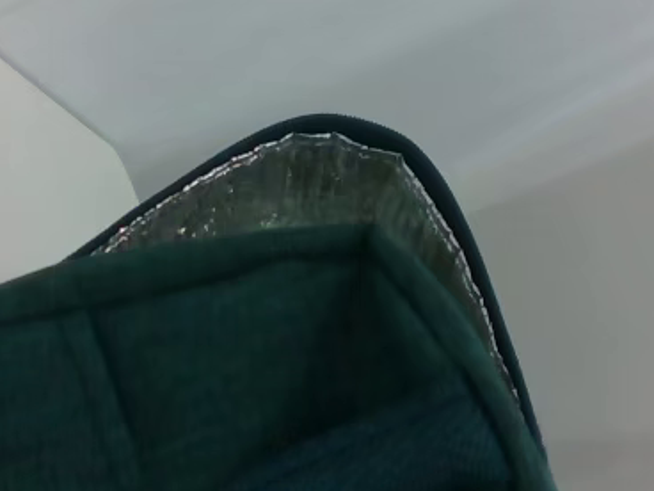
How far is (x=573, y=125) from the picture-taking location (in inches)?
52.71

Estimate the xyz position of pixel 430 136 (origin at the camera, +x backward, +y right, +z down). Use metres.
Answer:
(-1.140, 0.107, -0.113)

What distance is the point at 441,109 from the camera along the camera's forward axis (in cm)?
106.9

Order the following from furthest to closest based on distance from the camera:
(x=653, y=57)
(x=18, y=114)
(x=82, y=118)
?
(x=653, y=57) → (x=82, y=118) → (x=18, y=114)

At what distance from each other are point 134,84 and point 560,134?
73.8 cm

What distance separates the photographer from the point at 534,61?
3.414ft

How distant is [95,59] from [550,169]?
0.94 meters

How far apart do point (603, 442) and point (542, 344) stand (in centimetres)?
16.3

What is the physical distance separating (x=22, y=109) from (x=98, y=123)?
0.14m

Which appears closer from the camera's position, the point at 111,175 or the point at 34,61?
the point at 34,61

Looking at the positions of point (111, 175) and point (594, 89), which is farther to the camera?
point (594, 89)

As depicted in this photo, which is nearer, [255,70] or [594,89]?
[255,70]

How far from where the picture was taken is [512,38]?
0.96m

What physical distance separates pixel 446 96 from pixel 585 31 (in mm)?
135

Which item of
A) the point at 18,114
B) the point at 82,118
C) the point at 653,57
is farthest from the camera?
the point at 653,57

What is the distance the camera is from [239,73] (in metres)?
0.80

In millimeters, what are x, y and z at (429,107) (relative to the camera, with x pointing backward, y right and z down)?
(-1054, 97, -132)

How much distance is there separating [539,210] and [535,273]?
8.8 centimetres

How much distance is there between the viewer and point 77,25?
0.64 m

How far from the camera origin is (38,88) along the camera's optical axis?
2.276 feet

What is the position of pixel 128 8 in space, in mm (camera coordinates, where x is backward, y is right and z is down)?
(-645, -118, -141)

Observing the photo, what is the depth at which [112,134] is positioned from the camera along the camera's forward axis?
816mm

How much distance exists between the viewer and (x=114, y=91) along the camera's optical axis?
0.75 metres
